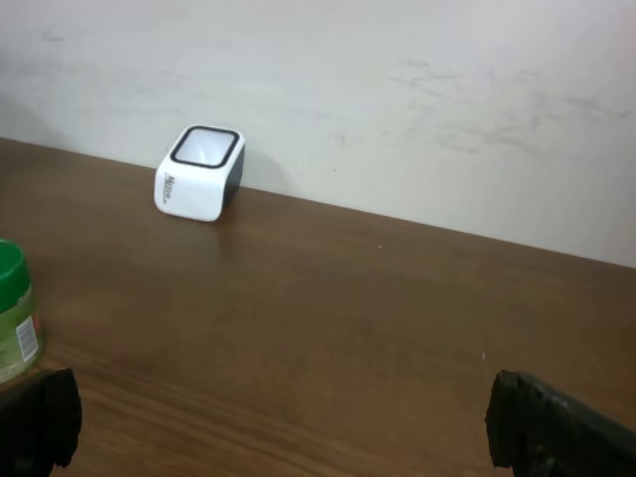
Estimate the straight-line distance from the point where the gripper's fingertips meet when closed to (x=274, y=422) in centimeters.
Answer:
22.0

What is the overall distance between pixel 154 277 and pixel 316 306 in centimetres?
16.2

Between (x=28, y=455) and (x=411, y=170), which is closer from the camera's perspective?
(x=28, y=455)

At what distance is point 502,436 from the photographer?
0.10m

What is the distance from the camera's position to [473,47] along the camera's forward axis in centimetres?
52.6

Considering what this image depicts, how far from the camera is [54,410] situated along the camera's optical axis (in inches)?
3.38

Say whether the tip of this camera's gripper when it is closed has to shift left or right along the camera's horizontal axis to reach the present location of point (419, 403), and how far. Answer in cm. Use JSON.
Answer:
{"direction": "right", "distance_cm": 8.5}

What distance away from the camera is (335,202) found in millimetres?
641

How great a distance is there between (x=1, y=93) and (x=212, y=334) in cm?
62.0

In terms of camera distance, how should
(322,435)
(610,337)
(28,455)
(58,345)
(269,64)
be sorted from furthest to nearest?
(269,64) > (610,337) > (58,345) > (322,435) > (28,455)

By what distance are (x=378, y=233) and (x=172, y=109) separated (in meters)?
0.35

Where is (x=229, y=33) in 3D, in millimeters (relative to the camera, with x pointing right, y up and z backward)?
(-118, 274, -564)

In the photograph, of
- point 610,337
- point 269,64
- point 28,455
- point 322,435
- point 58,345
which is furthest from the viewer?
point 269,64

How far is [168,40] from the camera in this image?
0.58 meters

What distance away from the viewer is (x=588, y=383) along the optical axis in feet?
1.27

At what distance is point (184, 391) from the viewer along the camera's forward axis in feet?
0.99

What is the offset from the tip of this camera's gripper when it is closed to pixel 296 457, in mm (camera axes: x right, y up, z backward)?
(-5, -105, -178)

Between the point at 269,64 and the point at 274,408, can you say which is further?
the point at 269,64

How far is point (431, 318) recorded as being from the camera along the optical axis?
0.43 m

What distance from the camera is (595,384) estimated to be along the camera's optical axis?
387mm

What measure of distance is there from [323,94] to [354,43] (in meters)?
0.07

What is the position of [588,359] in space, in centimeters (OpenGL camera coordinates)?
(24.7, -11.1, -41.7)

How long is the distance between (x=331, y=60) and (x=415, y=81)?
10.9cm

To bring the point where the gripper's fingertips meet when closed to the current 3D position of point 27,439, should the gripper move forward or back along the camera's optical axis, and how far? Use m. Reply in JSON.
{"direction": "back", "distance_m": 0.018}

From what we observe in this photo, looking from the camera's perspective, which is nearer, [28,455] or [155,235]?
[28,455]

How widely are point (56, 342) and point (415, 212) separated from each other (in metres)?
0.48

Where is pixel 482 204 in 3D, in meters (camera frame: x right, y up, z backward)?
(0.222, 0.046, -0.605)
